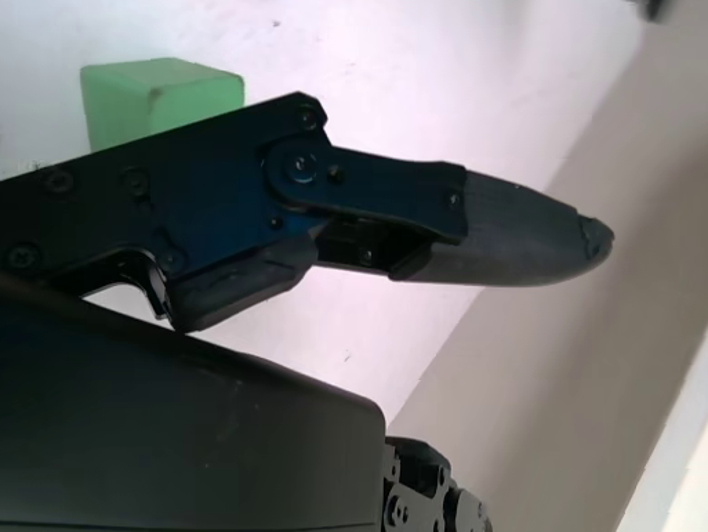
* **distance camera to the point at column 534, row 40:** 0.578 metres
* **camera-to-point at column 307, row 24 distance:** 0.313 metres
* **range to the point at column 460, row 343:** 0.753 metres
* **the point at column 624, row 368 depth estimate:** 0.807 metres
* **the point at column 624, row 368–the point at column 460, row 343 distance:** 0.262 metres
